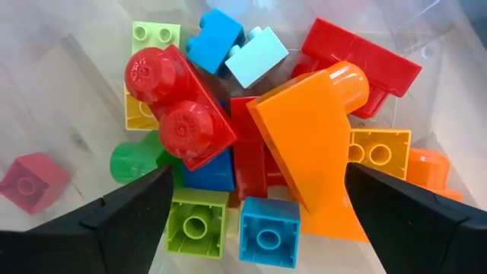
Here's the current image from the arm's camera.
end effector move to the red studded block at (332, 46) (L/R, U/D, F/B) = 3.9 centimeters to the right, then 5.5 centimeters up, then 4.9 centimeters forward
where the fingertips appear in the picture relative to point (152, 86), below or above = below
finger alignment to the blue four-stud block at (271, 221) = 0.6 centimeters to the right, then 3.7 centimeters down
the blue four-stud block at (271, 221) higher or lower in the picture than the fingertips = lower
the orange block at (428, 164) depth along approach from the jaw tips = 3.8 centimeters
